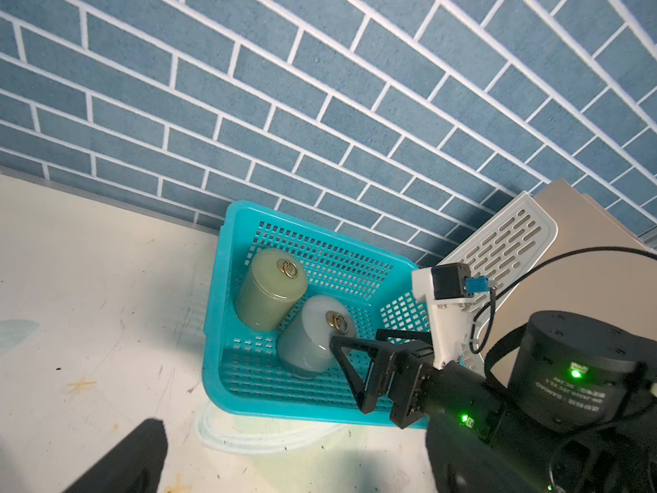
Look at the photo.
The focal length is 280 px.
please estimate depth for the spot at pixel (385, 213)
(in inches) 20.9in.
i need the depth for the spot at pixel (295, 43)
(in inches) 13.1in.
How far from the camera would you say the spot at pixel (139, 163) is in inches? 15.3in.
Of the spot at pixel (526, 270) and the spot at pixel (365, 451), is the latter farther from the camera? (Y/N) N.
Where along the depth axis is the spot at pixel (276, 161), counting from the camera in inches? 16.8in.
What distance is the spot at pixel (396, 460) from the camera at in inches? 14.7in.
